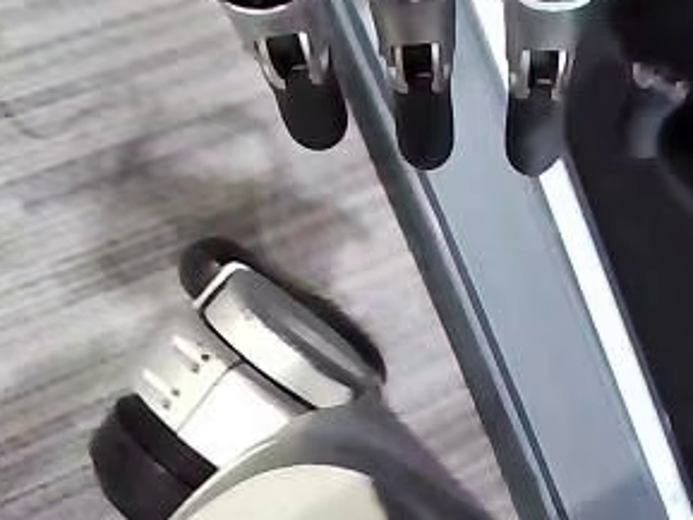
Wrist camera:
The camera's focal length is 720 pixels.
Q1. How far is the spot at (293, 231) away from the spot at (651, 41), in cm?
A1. 57.2cm

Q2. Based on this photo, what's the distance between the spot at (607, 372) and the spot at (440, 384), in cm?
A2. 17.3cm

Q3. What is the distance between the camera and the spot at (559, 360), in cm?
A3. 50.9cm

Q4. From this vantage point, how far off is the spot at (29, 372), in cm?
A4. 60.7cm

